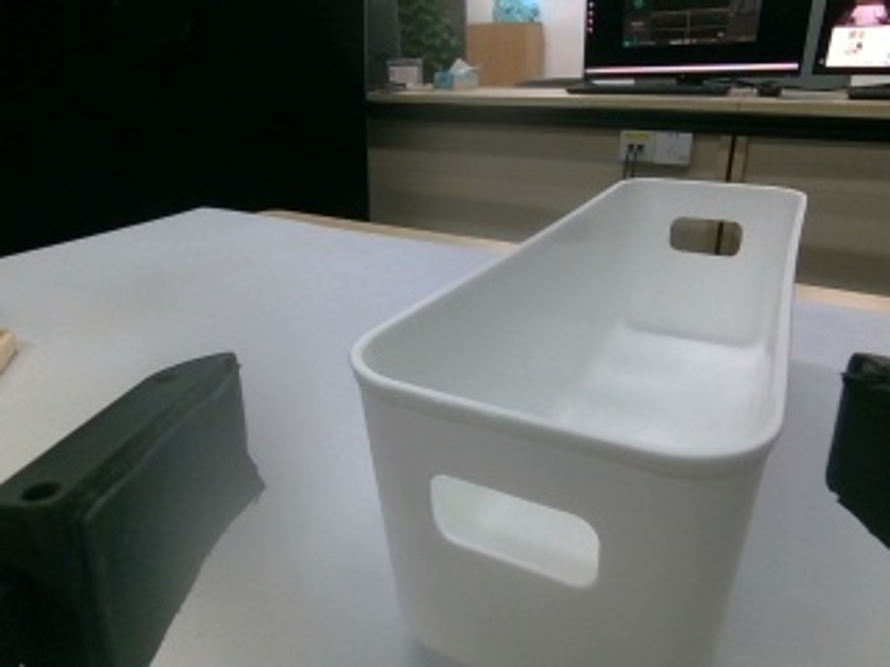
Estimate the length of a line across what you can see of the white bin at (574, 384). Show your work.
Real span: about 8.8 cm
Edges: (365, 410), (776, 434)
Span in pixels = sqrt((776 - 365)^2 + (434 - 410)^2) = 412 px
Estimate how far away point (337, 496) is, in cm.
24.7
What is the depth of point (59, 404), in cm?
31.6
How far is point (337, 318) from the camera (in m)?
0.413
